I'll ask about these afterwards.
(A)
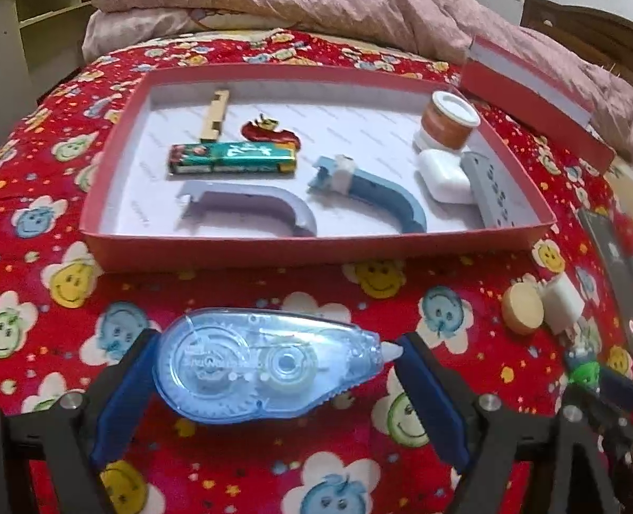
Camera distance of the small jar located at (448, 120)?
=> 201 mm.
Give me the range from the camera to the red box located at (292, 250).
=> 139 mm.
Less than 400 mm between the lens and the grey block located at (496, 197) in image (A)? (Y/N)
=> Y.
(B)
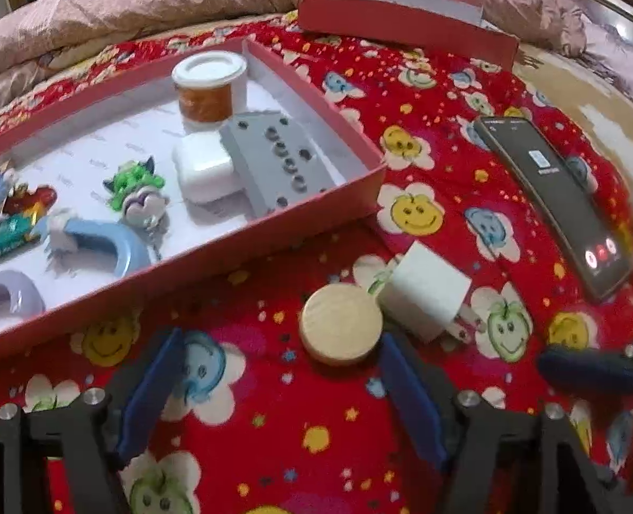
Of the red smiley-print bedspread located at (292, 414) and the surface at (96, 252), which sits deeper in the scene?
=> The surface at (96, 252).
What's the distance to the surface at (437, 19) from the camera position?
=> 277 mm.
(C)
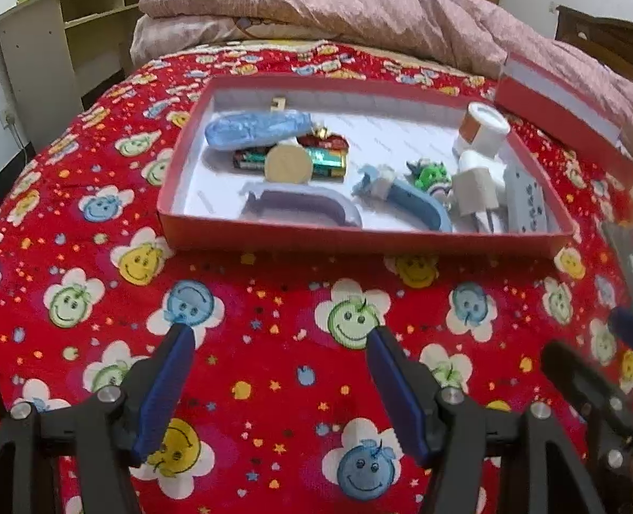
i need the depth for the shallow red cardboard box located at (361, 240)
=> 164 mm.
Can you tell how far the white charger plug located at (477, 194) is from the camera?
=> 192 mm.
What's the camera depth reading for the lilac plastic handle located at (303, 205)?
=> 194 mm.
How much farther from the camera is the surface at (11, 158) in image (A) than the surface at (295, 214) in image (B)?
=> 48 mm.
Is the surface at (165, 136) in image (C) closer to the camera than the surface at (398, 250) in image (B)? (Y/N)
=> N.
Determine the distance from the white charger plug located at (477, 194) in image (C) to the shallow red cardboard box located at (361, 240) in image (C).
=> 94 mm.
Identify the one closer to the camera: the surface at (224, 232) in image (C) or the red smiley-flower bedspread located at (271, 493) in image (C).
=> The red smiley-flower bedspread located at (271, 493) in image (C).
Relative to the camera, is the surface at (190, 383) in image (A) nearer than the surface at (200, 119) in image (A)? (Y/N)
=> Y.
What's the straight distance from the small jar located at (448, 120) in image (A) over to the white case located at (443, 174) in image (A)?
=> 45 mm.
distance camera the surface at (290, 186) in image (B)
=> 141 mm.
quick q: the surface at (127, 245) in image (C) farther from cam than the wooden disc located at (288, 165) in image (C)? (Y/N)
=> N.
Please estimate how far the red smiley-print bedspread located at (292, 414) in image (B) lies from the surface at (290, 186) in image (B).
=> 94 mm.
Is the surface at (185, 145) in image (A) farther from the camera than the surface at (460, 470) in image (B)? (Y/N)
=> Y.
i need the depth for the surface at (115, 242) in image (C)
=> 171 mm.
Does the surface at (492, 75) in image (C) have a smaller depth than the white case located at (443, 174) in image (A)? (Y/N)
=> N.
